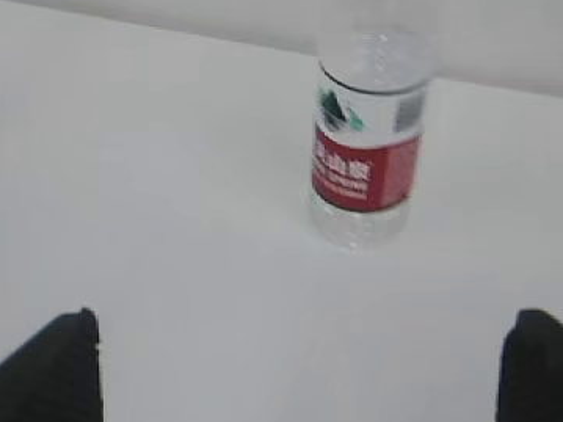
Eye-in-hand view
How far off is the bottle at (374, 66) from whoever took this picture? Roughly 0.375 meters.
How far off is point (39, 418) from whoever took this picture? Roughly 0.094 meters.
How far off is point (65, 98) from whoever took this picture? Roughly 0.578 meters.
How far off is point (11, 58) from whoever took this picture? Roughly 0.615 meters.
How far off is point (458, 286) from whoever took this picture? Roughly 0.448 meters.
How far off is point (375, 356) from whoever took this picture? Roughly 0.414 meters.
